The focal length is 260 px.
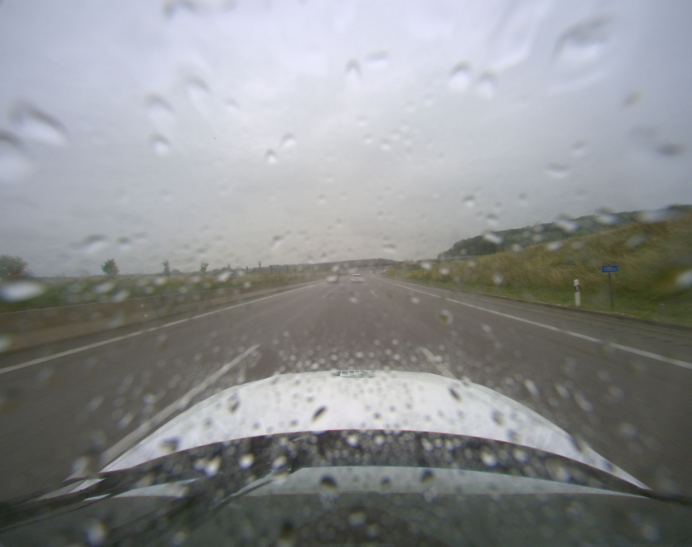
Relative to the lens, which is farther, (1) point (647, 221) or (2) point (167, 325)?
(1) point (647, 221)

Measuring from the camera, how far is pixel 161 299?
9.59 meters

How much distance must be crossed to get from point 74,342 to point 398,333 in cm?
775

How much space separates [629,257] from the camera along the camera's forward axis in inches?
492

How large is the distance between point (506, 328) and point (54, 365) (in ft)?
31.5

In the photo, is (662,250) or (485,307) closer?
(485,307)

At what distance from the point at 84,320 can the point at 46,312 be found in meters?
0.93

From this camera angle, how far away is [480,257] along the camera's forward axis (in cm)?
3191

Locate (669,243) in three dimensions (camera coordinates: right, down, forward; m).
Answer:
(14.69, -1.27, 11.93)

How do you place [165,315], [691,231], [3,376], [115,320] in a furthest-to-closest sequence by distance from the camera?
1. [691,231]
2. [165,315]
3. [115,320]
4. [3,376]

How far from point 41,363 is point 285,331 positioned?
4430mm

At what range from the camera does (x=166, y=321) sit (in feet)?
28.5

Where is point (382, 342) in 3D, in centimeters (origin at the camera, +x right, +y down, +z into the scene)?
(69, 152, 563)

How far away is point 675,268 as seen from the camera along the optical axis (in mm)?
10205

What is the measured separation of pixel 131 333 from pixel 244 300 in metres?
8.51

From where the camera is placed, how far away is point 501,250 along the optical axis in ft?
86.5

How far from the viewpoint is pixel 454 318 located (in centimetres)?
845

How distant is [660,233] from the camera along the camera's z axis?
13064 millimetres

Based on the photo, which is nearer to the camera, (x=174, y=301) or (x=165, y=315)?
(x=165, y=315)

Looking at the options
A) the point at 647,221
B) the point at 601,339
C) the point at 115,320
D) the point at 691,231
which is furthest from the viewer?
the point at 647,221

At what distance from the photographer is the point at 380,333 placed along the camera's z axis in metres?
6.51

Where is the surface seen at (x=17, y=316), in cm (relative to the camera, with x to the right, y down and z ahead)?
(-710, 94, 551)

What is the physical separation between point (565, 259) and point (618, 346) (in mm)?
14301
